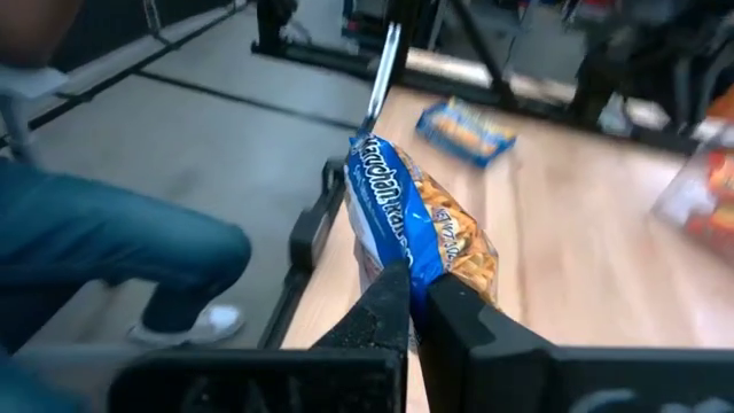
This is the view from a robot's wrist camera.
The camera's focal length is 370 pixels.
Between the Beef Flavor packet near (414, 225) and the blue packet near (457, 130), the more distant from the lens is the blue packet.
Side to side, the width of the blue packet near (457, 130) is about 136 mm.
